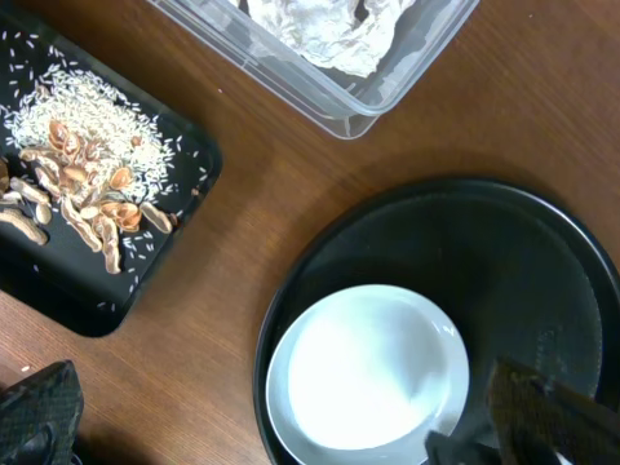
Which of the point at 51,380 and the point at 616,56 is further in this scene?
the point at 616,56

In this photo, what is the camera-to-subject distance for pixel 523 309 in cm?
41.4

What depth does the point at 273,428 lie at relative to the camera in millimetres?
373

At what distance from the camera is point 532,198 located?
1.264 feet

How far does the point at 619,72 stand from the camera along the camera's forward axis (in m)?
0.41

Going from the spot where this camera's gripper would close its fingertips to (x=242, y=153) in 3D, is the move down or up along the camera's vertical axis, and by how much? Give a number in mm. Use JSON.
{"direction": "up", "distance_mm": 102}

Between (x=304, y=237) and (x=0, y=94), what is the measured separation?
0.27m

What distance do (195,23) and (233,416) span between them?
0.34 meters

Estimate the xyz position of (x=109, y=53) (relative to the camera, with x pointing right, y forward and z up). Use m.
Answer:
(-0.164, 0.333, 0.146)

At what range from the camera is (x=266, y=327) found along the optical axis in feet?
1.18

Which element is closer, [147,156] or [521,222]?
[147,156]

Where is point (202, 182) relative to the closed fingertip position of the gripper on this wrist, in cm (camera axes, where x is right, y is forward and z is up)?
(-8.6, 25.7, 7.6)

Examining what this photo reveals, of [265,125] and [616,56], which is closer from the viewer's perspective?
[265,125]

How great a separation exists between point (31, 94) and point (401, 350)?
385 millimetres

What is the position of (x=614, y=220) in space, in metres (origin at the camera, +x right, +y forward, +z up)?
(0.298, 0.424, 0.012)

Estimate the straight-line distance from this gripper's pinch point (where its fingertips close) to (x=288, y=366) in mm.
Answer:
293

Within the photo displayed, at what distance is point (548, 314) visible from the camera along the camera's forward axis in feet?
1.37

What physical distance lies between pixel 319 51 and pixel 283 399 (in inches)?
11.90

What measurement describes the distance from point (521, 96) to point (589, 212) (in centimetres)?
13.3

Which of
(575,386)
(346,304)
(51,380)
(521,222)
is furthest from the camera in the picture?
(575,386)

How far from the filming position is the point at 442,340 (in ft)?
1.29

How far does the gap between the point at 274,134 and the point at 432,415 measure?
0.992 ft

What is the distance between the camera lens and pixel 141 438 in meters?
0.37

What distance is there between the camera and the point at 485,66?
38.7 centimetres

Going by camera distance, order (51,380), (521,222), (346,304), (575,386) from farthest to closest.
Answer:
(575,386), (521,222), (346,304), (51,380)

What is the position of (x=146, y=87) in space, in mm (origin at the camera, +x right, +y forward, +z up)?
(-136, 340, 121)

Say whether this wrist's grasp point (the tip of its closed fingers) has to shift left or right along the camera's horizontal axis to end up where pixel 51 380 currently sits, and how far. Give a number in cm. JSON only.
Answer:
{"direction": "left", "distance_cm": 4.7}
